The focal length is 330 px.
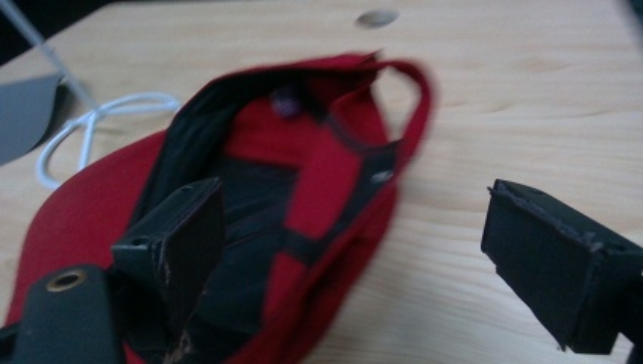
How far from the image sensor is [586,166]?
215 mm

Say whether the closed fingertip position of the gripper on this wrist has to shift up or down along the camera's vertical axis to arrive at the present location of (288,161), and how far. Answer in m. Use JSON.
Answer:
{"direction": "up", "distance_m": 0.024}

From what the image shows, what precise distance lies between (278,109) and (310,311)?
153mm

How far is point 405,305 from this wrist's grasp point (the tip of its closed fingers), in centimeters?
9.2

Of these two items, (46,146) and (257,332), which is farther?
(46,146)

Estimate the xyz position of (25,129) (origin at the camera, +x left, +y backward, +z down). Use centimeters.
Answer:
(30.2, -33.4, -5.4)

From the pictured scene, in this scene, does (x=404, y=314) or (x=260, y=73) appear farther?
(x=260, y=73)

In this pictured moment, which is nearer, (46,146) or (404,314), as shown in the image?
(404,314)

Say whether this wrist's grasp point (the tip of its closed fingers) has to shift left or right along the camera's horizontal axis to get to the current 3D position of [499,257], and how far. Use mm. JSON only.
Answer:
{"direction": "right", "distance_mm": 40}

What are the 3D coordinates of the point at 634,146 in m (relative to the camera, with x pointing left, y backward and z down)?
(-0.211, -0.220, -0.024)

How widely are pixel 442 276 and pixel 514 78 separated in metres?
0.208

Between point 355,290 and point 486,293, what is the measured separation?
0.069 meters

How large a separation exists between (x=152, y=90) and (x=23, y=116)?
12.6 centimetres

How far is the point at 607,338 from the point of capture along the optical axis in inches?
2.55

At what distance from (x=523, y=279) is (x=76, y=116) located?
1.459 ft

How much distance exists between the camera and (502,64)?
0.305 meters

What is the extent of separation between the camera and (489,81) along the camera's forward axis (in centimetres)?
29.1

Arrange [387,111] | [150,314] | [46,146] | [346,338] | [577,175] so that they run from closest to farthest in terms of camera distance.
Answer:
[150,314] → [346,338] → [577,175] → [387,111] → [46,146]

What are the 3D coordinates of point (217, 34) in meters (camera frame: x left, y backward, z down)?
(0.143, -0.457, -0.207)

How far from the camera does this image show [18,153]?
328mm

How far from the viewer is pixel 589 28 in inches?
12.69

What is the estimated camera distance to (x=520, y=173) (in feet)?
0.718

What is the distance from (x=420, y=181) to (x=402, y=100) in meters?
0.094

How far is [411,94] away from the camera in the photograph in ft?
0.966

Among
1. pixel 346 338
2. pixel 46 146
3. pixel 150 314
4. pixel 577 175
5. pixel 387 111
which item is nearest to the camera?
pixel 150 314

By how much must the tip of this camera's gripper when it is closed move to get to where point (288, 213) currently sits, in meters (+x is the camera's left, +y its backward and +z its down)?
(0.029, -0.100, 0.011)

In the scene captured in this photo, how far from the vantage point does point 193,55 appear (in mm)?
422
